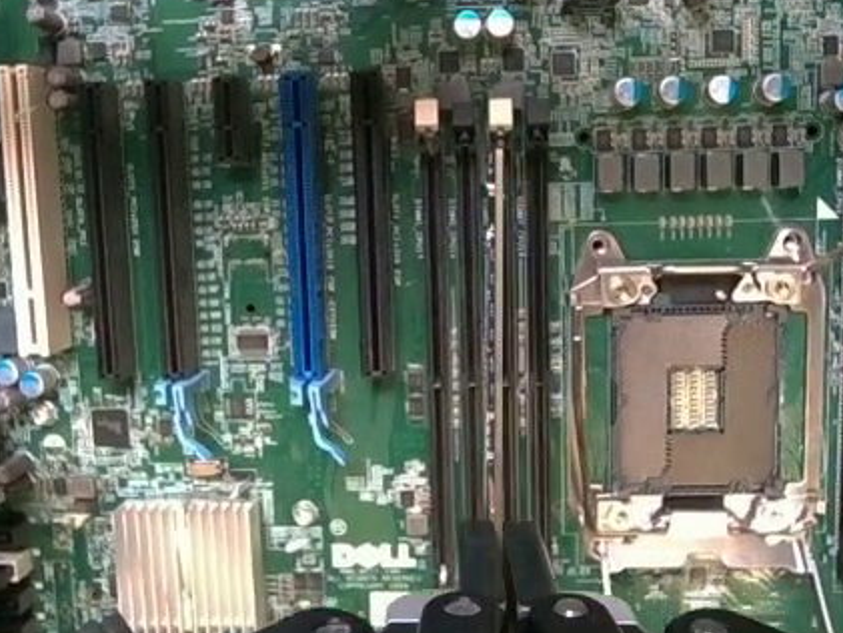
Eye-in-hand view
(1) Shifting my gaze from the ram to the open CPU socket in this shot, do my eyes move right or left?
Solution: Right.
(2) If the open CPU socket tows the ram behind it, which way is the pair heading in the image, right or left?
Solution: Right.
